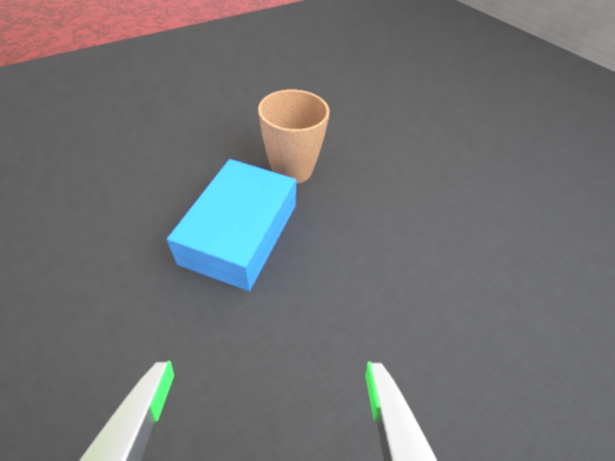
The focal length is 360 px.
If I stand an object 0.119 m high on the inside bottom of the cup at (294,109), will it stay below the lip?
nope

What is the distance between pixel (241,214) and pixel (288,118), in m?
0.123 m

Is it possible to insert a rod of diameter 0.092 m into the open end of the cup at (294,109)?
nope

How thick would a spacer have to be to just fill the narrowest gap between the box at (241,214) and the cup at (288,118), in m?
0.019 m

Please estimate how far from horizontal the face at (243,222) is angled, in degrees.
0°

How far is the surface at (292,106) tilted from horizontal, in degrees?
84°

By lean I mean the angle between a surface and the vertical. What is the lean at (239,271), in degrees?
0°

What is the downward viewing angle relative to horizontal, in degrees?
52°

